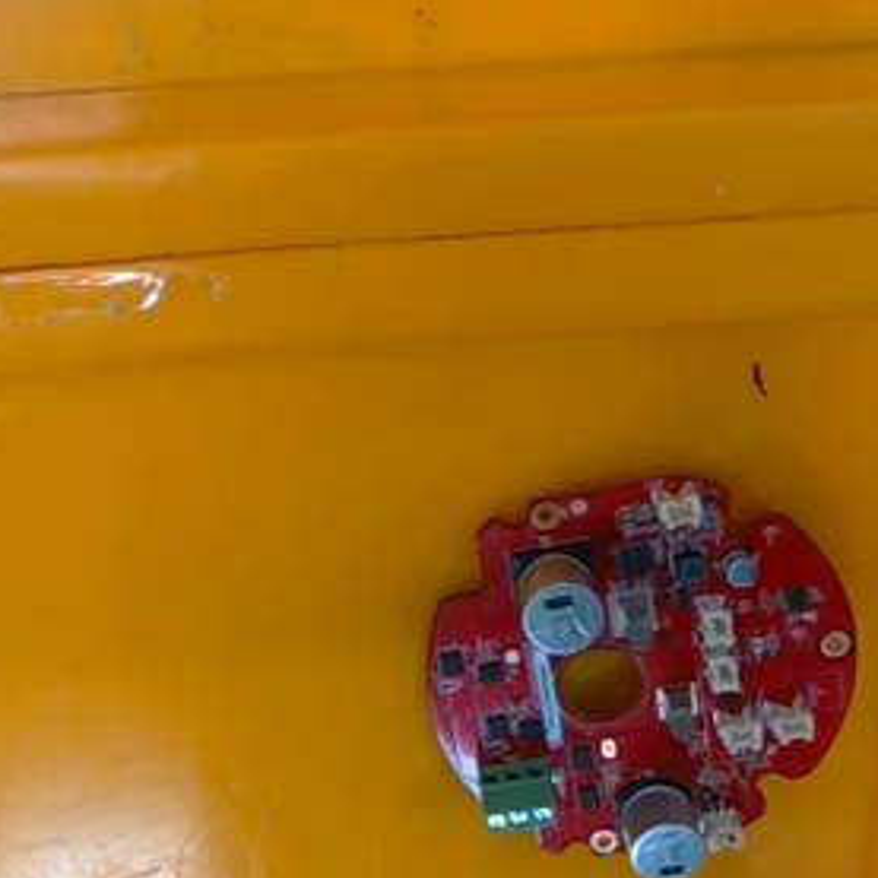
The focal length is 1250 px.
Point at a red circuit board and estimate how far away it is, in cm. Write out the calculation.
Pixel: (733, 660)
Endpoints: (429, 664), (854, 664)
Size in the image = 854 - 429 = 425 px
True size: about 9.1 cm
Distance = focal length * true size / size in the image = 1250 * 9.1 / 425 = 26.8 cm
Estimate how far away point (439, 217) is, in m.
0.175
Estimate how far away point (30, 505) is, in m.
0.255
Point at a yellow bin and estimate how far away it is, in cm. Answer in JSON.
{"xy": [74, 182], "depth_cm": 16.9}
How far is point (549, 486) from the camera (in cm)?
26.2
